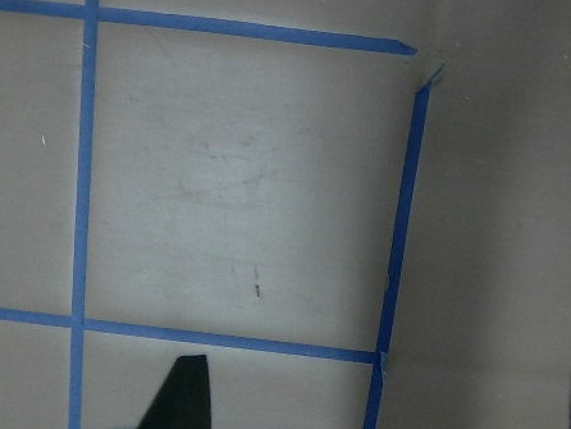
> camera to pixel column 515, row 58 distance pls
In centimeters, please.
about 37.8cm
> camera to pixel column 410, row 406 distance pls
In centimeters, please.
about 46.2cm
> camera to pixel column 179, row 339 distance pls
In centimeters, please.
about 46.1cm
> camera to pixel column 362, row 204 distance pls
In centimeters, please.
about 41.7cm
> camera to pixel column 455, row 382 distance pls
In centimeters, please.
about 45.2cm
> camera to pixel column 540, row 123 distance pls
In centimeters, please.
about 38.9cm
